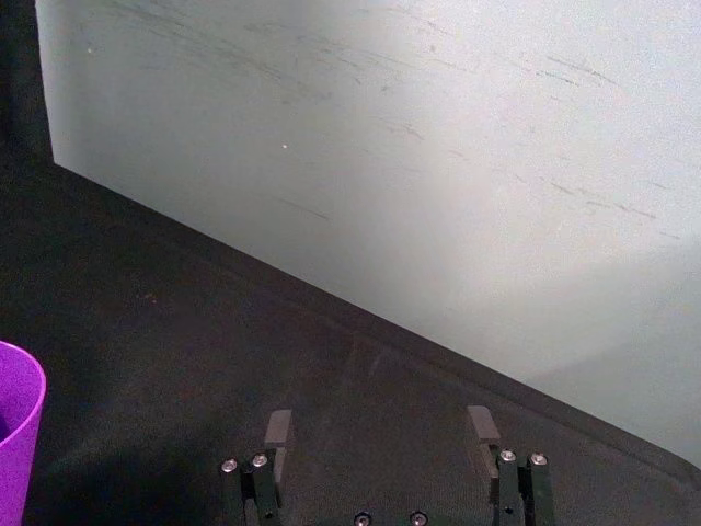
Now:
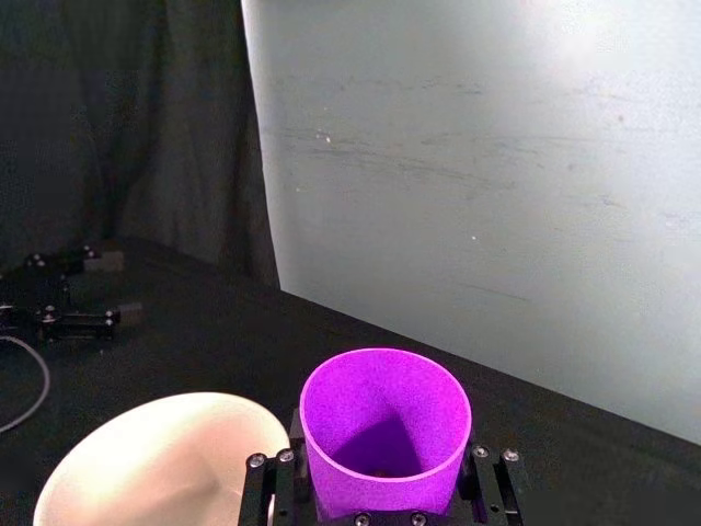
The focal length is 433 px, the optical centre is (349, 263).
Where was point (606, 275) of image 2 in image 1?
[397, 202]
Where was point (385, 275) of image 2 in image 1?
[187, 174]
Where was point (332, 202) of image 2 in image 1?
[133, 76]
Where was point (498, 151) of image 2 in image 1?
[321, 56]
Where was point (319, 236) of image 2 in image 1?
[113, 116]
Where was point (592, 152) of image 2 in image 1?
[405, 77]
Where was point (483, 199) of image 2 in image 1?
[299, 106]
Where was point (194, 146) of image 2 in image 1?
out of view
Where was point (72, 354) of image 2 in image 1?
out of view
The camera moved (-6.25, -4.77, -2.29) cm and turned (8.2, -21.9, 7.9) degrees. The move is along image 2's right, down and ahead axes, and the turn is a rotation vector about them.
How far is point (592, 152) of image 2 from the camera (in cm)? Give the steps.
In image 1: (405, 77)
Lens distortion: small
Without the rotation = (405, 77) rotated by (-8.2, 21.9, -7.9) degrees = (557, 112)
Shift in y = 112 - 152 = -40 px
Pixels from centre = 112 - 263 = -151 px
Depth = (focal length * move down - pixels from centre * move ahead) / shift = (433 * (-4.77) - (-151) * (-2.29)) / (-40) = (-2065.41 - 345.79) / (-40) = -2411.2 / (-40) = 60.3 cm
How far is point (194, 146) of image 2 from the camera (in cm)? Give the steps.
In image 1: out of view, so can't triangulate
Estimated depth ~ 86.3 cm
